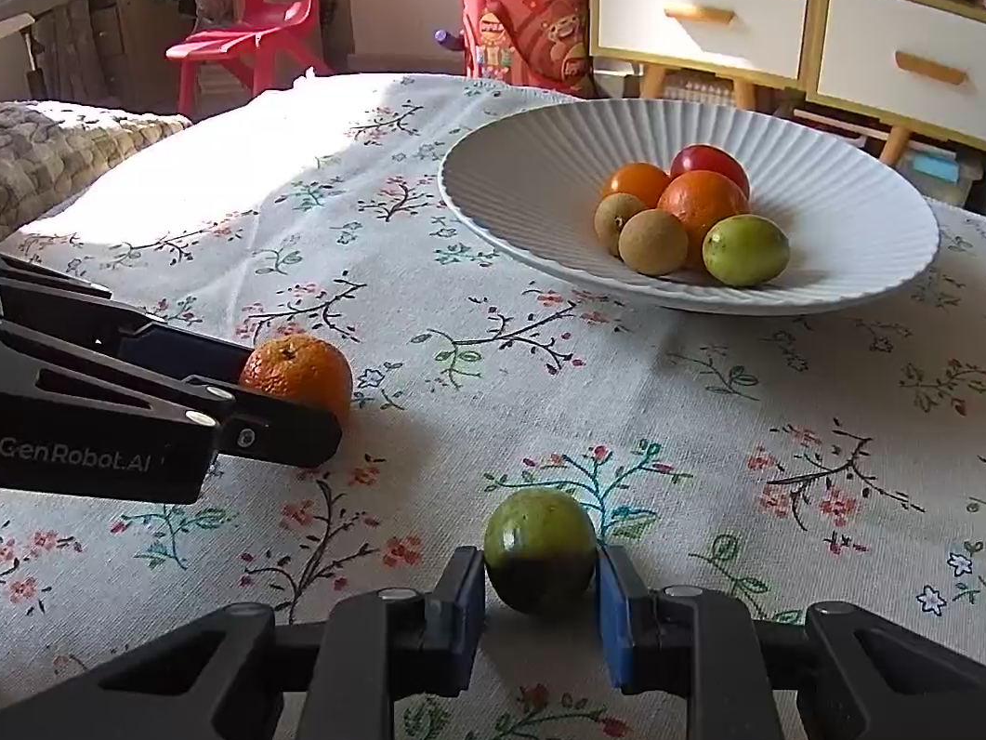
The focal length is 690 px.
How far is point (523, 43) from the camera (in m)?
1.15
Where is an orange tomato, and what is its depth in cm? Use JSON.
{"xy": [695, 196], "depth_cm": 25.3}
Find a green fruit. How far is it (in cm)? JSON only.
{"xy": [541, 535], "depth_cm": 13.5}
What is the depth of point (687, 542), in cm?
17.5
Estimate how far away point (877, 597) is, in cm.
16.2
